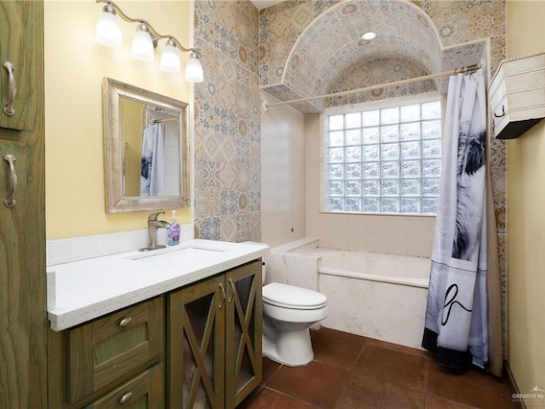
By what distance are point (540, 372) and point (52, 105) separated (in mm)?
2434

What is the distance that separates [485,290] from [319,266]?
3.78ft

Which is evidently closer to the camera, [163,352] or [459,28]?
[163,352]

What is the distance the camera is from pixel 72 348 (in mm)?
825

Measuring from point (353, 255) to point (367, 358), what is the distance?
1292 mm

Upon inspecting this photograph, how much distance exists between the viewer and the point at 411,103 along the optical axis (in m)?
3.27

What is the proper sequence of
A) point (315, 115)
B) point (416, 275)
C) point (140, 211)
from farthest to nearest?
1. point (315, 115)
2. point (416, 275)
3. point (140, 211)

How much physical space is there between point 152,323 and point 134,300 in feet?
0.43

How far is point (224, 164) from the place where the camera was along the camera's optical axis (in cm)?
233

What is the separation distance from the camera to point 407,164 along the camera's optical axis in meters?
3.34

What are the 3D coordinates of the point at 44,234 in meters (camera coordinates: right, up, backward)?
(-0.58, -0.08, -0.76)

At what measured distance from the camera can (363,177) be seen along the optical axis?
357 cm

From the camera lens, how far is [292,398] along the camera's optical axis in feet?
5.73

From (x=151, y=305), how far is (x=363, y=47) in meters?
3.05

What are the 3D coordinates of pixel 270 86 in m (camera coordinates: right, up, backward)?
(-0.03, 1.05, -2.76)

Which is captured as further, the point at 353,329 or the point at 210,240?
the point at 353,329

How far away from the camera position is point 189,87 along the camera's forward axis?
2.02 meters

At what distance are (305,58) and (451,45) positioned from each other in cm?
120

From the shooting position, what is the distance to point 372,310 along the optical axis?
8.12ft

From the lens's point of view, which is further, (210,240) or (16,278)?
(210,240)

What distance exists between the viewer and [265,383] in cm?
189

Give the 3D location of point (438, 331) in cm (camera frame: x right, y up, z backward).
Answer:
(114, -88, -219)

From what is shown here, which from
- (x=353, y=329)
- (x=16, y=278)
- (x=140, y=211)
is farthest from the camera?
(x=353, y=329)
